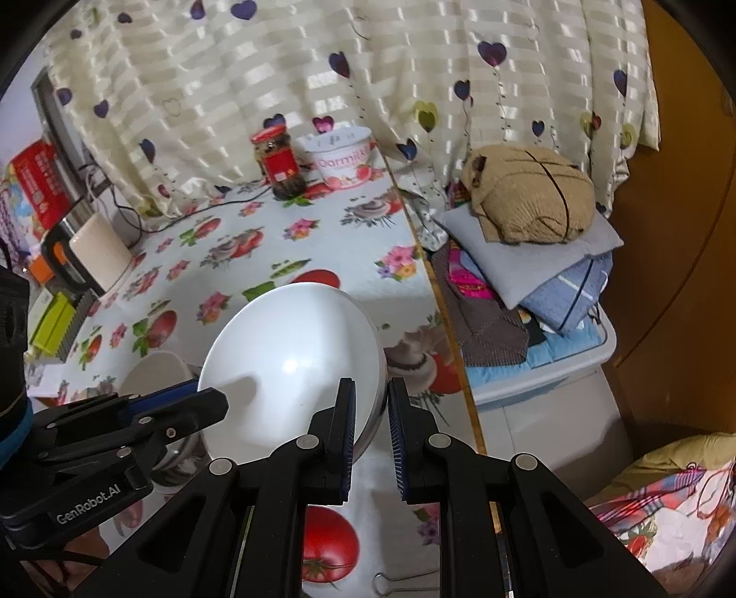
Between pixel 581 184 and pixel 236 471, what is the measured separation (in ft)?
2.116

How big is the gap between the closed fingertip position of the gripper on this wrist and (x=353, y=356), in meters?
0.033

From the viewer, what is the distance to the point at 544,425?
738mm

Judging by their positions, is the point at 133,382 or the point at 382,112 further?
the point at 382,112

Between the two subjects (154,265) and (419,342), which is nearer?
(419,342)

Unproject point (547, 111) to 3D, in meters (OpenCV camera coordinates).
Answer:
(0.439, -0.493, 0.452)

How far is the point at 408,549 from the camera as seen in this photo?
0.476 feet

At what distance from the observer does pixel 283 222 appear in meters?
0.425

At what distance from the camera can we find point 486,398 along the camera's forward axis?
52.5 cm

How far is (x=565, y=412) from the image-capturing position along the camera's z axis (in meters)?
0.740

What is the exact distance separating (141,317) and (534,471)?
53.0 centimetres

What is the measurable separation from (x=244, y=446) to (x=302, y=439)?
89 mm

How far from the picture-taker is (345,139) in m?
0.405

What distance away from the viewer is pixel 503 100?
0.449 metres

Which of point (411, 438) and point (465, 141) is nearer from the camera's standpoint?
point (411, 438)

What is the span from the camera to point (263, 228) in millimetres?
430

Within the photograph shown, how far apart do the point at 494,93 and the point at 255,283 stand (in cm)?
62.4

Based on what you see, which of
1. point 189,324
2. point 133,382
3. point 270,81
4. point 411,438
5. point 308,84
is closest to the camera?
point 411,438

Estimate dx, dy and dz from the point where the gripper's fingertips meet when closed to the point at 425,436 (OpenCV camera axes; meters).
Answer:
(0.018, 0.004, -0.044)

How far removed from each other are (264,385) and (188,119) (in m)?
0.590

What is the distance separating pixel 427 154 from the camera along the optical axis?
519mm

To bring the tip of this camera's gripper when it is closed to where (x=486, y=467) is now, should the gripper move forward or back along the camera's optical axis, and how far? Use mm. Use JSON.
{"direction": "back", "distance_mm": 59}

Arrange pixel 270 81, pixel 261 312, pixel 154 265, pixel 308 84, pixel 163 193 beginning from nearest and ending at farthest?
pixel 261 312 → pixel 270 81 → pixel 308 84 → pixel 154 265 → pixel 163 193

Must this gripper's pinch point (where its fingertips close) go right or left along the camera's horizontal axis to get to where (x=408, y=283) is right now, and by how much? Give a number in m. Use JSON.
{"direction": "right", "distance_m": 0.041}

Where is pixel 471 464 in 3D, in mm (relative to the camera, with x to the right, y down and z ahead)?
(29, 43, 67)

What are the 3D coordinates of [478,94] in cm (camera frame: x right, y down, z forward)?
(23.9, -47.0, 44.1)

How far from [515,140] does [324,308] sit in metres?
0.680
